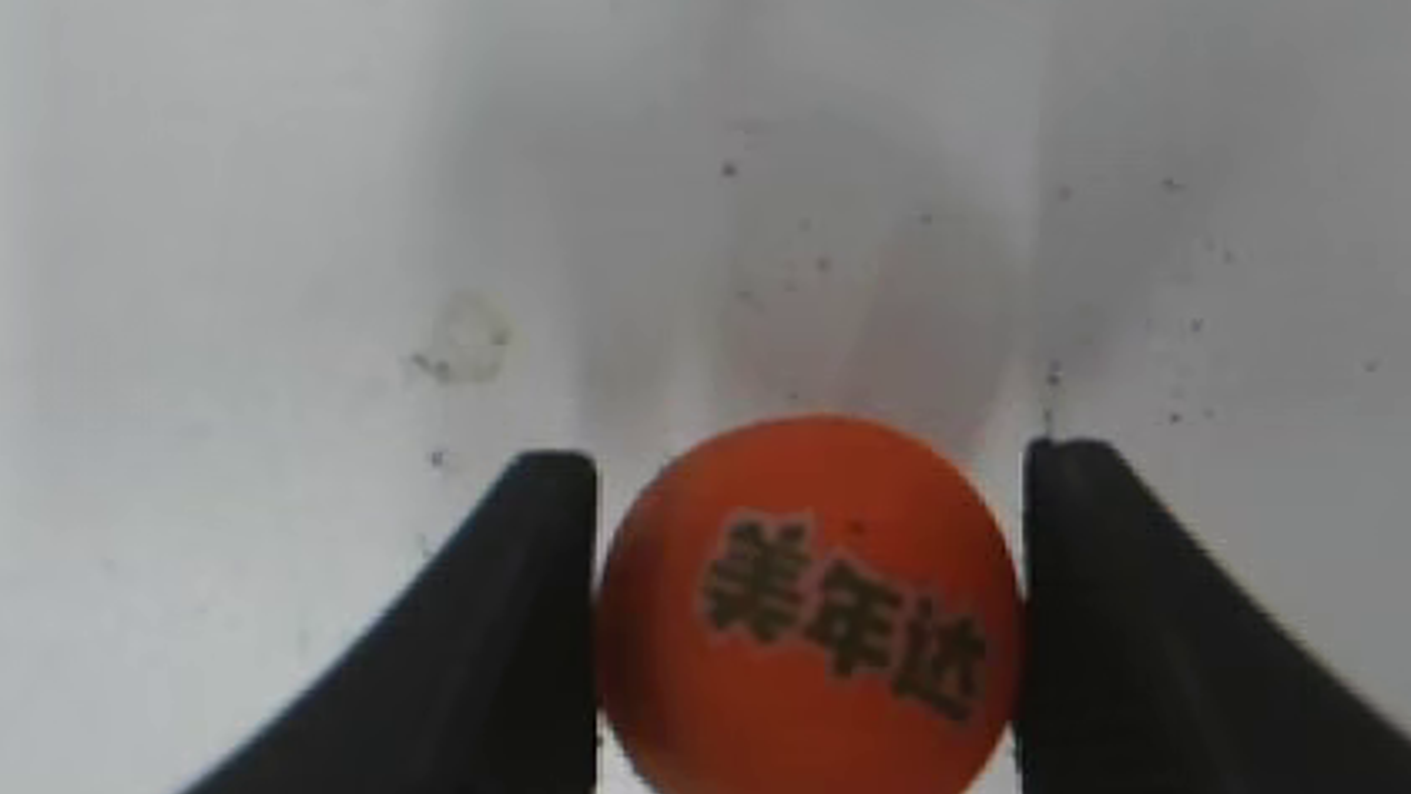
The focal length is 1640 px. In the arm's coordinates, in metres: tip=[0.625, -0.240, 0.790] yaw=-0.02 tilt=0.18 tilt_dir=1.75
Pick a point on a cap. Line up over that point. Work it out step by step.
Cap: pixel (816, 631)
Going straight down, the gripper lands at: (819, 584)
Error right in the image ≈ 0.000 m
Error up in the image ≈ 0.005 m, ignoring height (the point only appears below the landing spot because of the viewpoint)
Image right, in the arm's axes = (cos(yaw), sin(yaw)) = (cos(-0.02), sin(-0.02)) = (1.000, -0.020)
Image up, in the arm's axes = (-sin(yaw), cos(yaw)) = (0.020, 1.000)
Move = error right * image right + error up * image up = 0.000 * (1.000, -0.020) + 0.005 * (0.020, 1.000) = (0.000, 0.005) m
New position = tip + move = (0.625, -0.240) + (0.000, 0.005) = (0.625, -0.235) m
Length of the move = sqrt(0.000^2 + 0.005^2) = 0.005 m
Lined up already (within 0.02 m)? 0.005 < 0.02, so yes
